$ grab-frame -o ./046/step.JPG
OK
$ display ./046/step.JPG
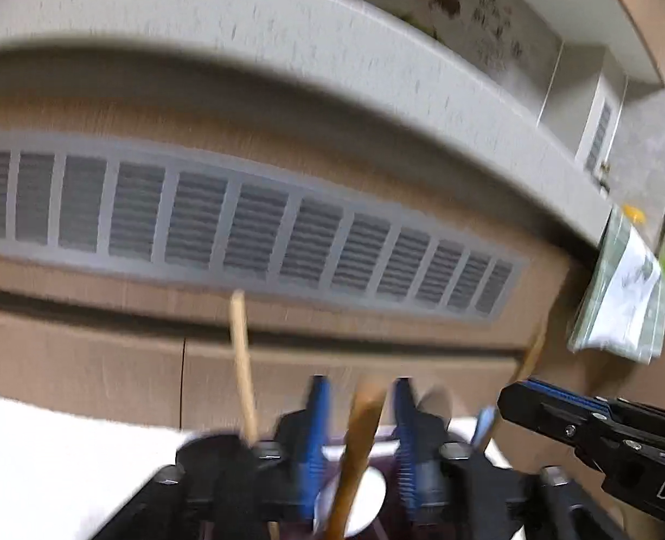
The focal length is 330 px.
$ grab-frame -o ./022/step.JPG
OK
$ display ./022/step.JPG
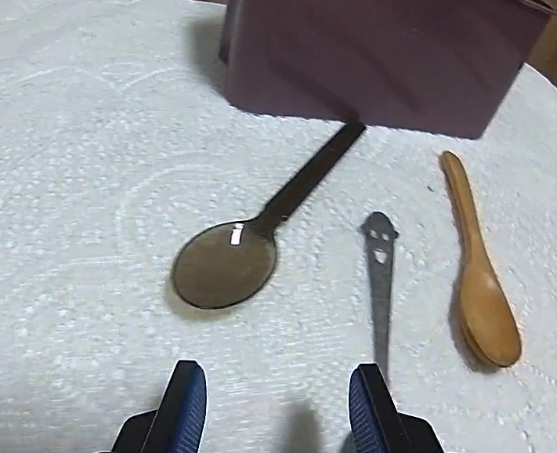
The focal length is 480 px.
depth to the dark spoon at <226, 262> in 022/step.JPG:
168 millimeters
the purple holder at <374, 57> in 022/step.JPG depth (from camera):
246 millimeters
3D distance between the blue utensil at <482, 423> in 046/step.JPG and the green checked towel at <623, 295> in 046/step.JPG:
413 millimeters
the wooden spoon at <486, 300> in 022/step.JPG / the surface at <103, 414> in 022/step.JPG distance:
155 millimeters
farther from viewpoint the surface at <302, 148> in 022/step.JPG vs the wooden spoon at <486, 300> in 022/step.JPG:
the surface at <302, 148> in 022/step.JPG
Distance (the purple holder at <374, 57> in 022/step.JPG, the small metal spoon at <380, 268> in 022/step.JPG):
118 millimeters
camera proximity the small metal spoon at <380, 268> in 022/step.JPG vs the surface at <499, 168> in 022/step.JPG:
the small metal spoon at <380, 268> in 022/step.JPG
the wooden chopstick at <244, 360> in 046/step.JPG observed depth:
139 millimeters
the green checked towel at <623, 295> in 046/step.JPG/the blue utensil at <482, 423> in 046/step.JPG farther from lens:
the green checked towel
